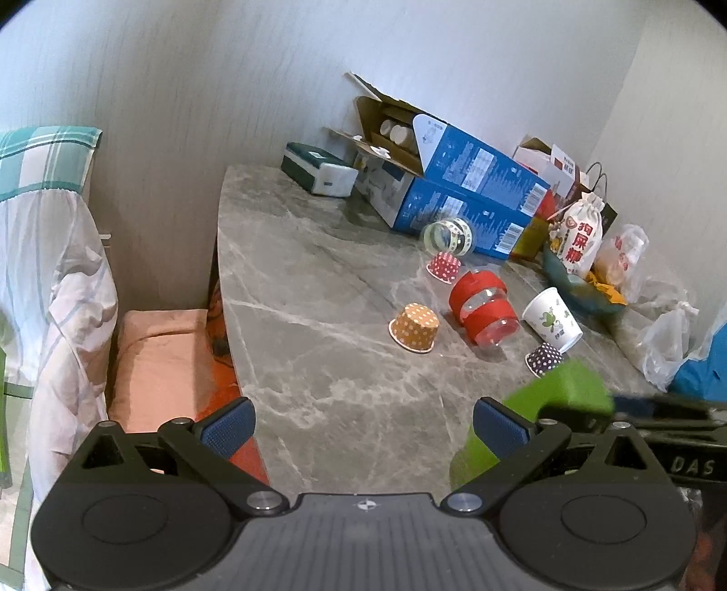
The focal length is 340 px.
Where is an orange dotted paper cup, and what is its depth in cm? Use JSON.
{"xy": [415, 328], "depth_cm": 31.4}
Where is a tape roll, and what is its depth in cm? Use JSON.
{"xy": [448, 233], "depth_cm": 51.1}
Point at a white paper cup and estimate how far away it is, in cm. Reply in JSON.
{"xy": [552, 320], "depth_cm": 42.5}
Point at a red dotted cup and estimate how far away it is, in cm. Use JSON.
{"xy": [444, 265], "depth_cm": 46.9}
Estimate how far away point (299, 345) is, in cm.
27.4
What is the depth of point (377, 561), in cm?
4.2
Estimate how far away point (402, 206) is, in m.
0.538
